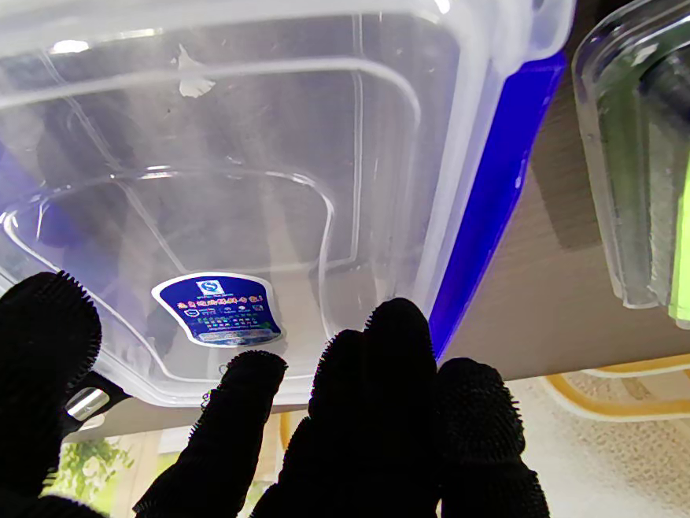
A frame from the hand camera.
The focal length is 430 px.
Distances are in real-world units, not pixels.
Straight-line distance, point (x=683, y=168) to point (x=675, y=86): 0.020 m.
Straight-line distance, point (x=665, y=379) to point (x=651, y=439): 0.051 m.
Straight-line distance, point (x=616, y=401) to point (x=600, y=53): 0.370 m.
The range from the camera to point (x=551, y=113) is 0.167 m.
Of point (x=665, y=379) and point (x=600, y=53), nearest the camera position is point (x=600, y=53).
